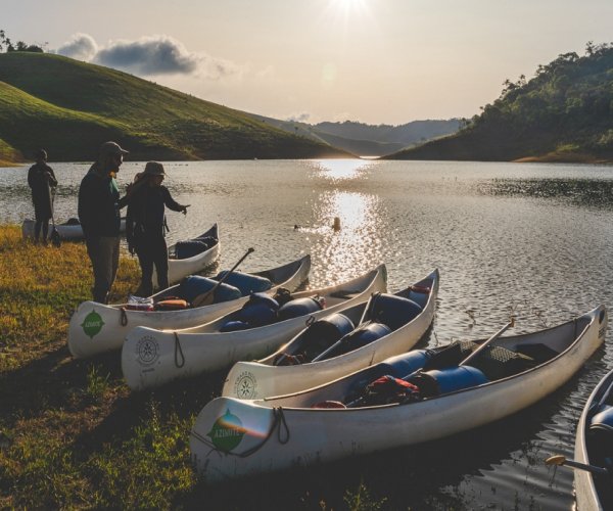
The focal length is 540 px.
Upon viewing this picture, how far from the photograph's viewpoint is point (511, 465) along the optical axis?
9180 mm

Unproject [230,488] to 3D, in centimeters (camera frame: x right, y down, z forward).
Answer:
(-105, 319, 744)

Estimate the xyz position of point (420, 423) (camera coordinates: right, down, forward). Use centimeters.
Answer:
(183, 271, 873)

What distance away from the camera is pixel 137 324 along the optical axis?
475 inches

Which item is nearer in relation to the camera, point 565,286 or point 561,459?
point 561,459

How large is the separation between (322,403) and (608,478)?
4.09 metres

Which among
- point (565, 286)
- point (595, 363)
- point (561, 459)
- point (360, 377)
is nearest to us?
point (561, 459)

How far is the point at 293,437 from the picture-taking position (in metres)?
7.60

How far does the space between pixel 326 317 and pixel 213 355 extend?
8.88 ft

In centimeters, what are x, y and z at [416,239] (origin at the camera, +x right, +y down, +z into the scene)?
(655, -94, 3231)

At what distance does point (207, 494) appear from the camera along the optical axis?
7.34 metres

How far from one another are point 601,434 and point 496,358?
132 inches

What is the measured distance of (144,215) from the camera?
13703 mm

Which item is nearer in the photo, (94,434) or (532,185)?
(94,434)

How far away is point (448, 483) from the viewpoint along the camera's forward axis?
332 inches

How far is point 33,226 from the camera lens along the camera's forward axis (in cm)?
2544

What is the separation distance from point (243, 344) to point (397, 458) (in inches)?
179

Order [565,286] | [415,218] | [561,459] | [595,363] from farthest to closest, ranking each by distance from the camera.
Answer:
[415,218]
[565,286]
[595,363]
[561,459]

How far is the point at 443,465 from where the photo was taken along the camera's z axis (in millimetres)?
8891

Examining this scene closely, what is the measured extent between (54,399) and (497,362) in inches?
339

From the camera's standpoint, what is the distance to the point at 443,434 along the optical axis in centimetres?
918

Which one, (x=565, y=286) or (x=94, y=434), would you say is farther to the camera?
(x=565, y=286)

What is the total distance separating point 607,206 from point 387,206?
19.2 m
